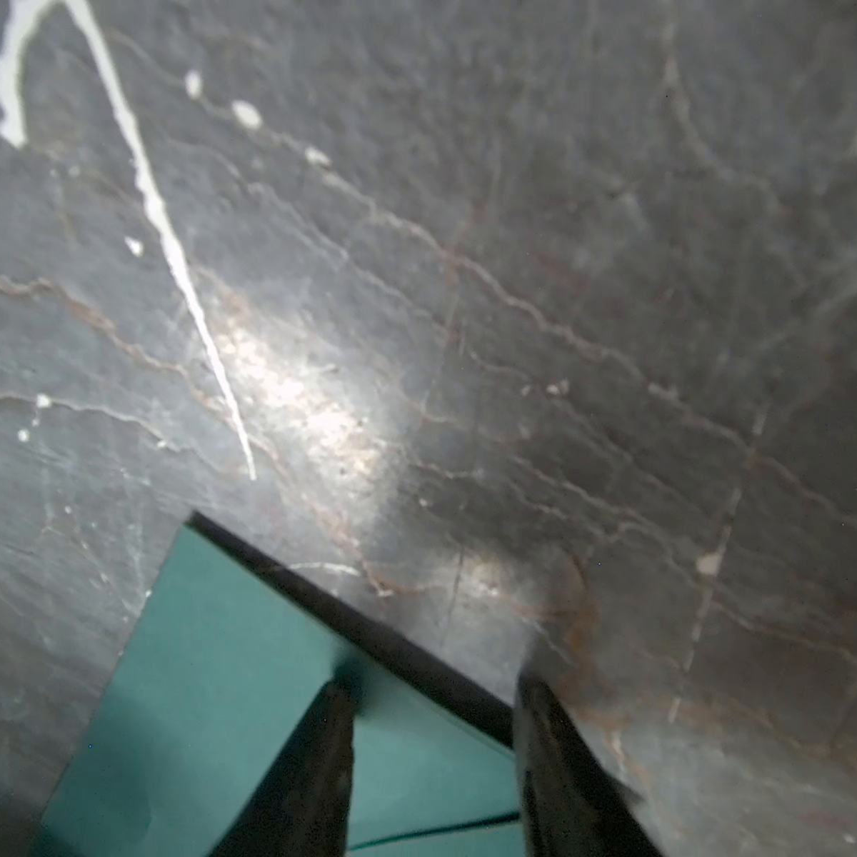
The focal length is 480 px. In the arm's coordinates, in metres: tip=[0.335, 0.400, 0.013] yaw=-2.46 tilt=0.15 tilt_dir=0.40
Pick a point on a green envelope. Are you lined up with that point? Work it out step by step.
Green envelope: pixel (224, 668)
Going straight down, the gripper lands at: (443, 703)
Offset right in the picture ≈ -0.046 m
Offset up in the picture ≈ 0.000 m
Picture right, in the arm's axes = (cos(yaw), sin(yaw)) = (cos(-2.46), sin(-2.46)) = (-0.777, -0.630)
Picture up, in the arm's axes = (-sin(yaw), cos(yaw)) = (0.630, -0.777)
Move = offset right × picture right + offset up × picture up = -0.046 × (-0.777, -0.630) + 0.000 × (0.630, -0.777) = (0.036, 0.029) m
Target = tip + move = (0.335, 0.400) + (0.036, 0.029) = (0.371, 0.429) m
Distance to move = √(0.036² + 0.029²) = 0.046 m
Lined up (within 0.02 m)? 0.046 ≥ 0.02, so no
